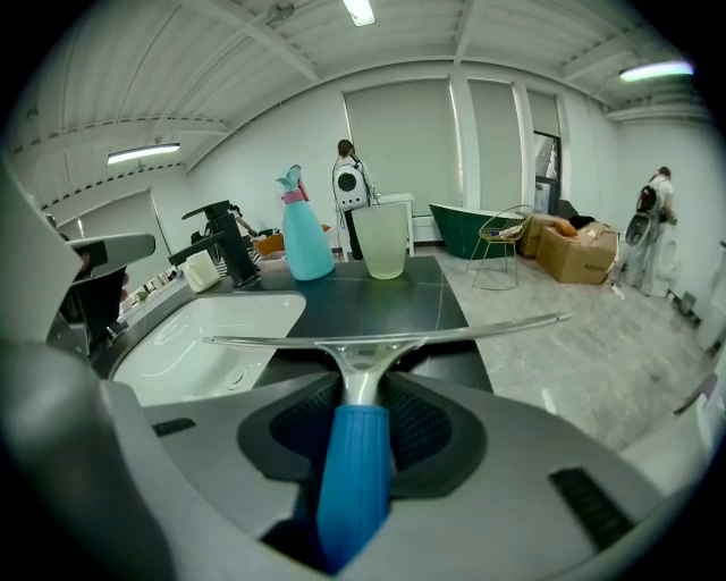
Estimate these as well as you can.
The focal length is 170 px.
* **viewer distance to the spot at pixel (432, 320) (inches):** 6.3
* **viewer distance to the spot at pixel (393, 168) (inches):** 85.3
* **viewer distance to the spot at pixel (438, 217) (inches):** 74.4
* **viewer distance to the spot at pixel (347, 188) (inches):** 61.2
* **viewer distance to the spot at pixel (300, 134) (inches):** 79.9
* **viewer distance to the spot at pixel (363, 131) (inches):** 76.7
